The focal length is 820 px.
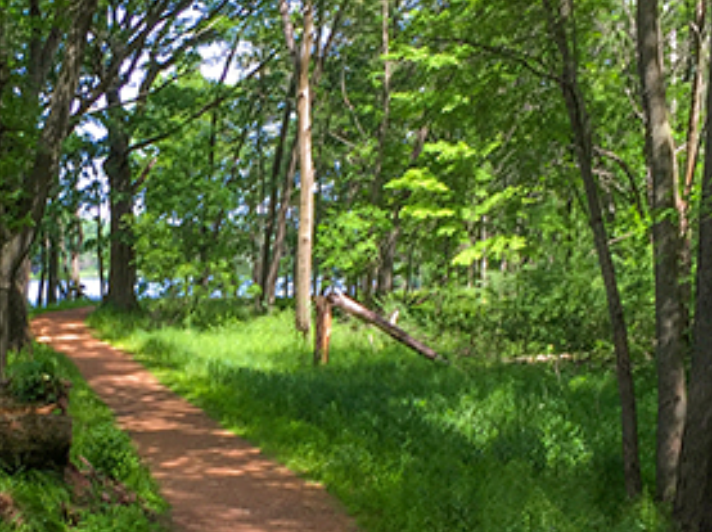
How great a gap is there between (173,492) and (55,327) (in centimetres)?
1589

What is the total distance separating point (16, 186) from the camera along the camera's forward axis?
8783 millimetres

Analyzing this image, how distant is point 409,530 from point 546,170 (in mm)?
4919

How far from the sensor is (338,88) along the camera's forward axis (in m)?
27.5

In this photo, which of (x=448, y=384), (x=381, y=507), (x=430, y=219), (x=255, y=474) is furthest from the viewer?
(x=430, y=219)

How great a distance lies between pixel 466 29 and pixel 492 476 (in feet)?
16.0

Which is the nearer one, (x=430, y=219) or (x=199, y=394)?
(x=199, y=394)

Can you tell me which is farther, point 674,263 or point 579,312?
point 579,312

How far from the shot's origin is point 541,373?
14323 millimetres

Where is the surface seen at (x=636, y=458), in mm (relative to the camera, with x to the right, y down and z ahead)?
(2790, 2022, 9013)

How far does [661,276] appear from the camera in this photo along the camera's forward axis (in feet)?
28.9

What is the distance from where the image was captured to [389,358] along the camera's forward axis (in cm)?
1566

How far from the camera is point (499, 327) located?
16.5m

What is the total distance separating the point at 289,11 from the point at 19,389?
13.7 m

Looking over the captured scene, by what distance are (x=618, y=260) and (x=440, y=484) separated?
8809 mm

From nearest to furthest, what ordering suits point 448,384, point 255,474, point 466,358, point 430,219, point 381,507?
1. point 381,507
2. point 255,474
3. point 448,384
4. point 466,358
5. point 430,219

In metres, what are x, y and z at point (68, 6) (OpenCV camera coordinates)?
(-3.25, -2.91, 9.14)

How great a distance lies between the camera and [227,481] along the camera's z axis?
30.5 feet

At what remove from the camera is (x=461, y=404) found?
11243 mm

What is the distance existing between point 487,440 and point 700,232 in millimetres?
3146

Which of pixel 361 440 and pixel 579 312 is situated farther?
pixel 579 312

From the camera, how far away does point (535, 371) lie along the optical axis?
48.0 ft

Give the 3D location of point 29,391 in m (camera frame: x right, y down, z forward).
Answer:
(-3.52, 1.35, 8.31)
